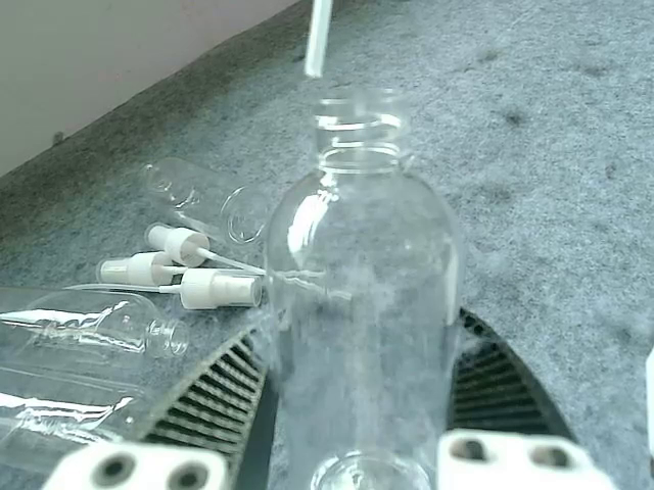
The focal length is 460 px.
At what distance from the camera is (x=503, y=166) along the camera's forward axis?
30.8cm

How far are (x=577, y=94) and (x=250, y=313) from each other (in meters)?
0.296

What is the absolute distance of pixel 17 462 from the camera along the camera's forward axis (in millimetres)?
216

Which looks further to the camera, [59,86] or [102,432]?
[59,86]

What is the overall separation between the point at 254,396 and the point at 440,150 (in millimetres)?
269

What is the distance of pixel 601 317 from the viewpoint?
0.719 ft

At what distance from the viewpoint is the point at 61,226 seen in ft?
1.142

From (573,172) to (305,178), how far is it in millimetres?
175

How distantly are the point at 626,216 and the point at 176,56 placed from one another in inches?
18.25

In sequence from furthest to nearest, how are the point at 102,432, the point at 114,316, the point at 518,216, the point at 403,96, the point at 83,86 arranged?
the point at 83,86 → the point at 403,96 → the point at 518,216 → the point at 114,316 → the point at 102,432

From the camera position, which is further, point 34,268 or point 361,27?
point 361,27

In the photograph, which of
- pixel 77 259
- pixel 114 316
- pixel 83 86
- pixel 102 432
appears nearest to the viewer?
pixel 102 432

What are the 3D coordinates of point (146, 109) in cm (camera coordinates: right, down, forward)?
(-17.8, -13.2, 46.0)

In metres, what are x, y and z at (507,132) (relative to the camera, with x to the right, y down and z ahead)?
(0.131, -0.080, 0.335)

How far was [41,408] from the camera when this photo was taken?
20.4cm

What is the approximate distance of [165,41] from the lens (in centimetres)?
49.9

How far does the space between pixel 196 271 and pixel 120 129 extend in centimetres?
25.2

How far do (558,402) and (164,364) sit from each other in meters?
0.189

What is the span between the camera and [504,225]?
10.72 inches

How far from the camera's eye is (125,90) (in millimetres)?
484

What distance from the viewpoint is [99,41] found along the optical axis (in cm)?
44.4

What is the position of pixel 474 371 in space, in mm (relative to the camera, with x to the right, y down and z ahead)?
(33, 29, 104)

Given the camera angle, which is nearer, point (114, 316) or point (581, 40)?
point (114, 316)
